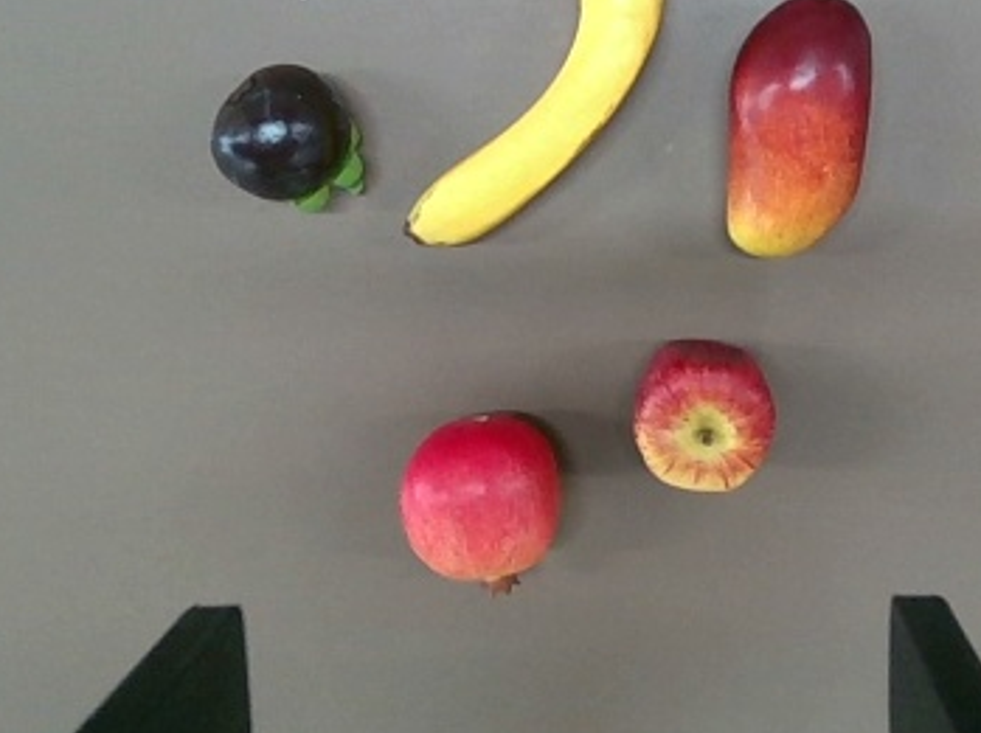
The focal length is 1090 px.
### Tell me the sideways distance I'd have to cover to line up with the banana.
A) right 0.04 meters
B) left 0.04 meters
B

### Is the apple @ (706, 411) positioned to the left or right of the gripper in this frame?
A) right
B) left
A

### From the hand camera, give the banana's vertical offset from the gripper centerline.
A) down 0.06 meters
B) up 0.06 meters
B

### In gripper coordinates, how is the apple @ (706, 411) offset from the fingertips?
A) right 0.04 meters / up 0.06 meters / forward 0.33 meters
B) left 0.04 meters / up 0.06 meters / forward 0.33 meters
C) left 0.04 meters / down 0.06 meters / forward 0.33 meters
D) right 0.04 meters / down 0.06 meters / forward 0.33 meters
D

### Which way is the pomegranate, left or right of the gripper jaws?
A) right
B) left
B

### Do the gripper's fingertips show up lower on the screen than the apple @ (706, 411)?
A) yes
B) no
A

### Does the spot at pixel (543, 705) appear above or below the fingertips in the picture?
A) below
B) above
A

